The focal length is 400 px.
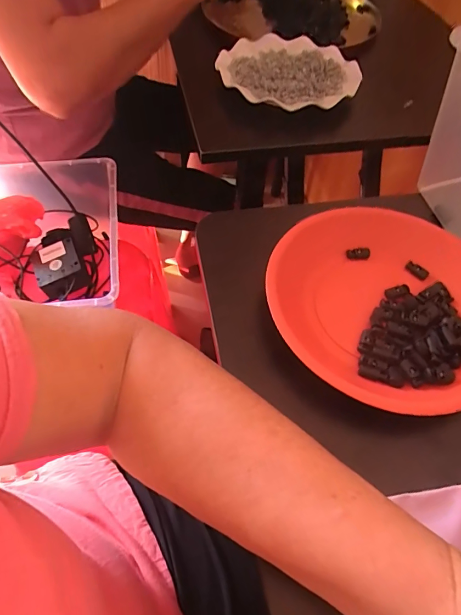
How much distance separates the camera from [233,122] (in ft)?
1.608

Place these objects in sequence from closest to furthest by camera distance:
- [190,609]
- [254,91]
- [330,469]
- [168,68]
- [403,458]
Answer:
[330,469] < [403,458] < [190,609] < [254,91] < [168,68]

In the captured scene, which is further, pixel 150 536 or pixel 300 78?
pixel 300 78

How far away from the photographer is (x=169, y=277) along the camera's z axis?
1.339m

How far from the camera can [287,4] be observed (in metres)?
0.656

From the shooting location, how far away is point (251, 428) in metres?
0.210

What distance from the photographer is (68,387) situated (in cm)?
20.5

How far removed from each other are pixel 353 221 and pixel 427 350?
14.2 centimetres

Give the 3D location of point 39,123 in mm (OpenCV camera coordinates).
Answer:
(-313, -301, 646)

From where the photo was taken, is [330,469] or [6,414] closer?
[6,414]

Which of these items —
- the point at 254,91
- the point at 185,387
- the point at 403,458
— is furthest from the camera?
the point at 254,91

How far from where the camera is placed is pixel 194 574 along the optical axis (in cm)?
33.1

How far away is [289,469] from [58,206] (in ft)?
2.181

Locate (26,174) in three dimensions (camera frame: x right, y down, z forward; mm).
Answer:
(-353, -231, 685)

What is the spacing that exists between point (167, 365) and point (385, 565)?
0.471ft

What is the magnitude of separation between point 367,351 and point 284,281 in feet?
0.281

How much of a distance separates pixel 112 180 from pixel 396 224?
0.453 metres

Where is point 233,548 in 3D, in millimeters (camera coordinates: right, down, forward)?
(3, 204, 335)

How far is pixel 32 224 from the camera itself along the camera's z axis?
63.7cm

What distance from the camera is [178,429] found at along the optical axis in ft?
0.713

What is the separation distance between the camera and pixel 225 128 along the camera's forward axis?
1.615ft

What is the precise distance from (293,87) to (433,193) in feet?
0.727

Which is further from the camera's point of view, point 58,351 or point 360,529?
point 58,351
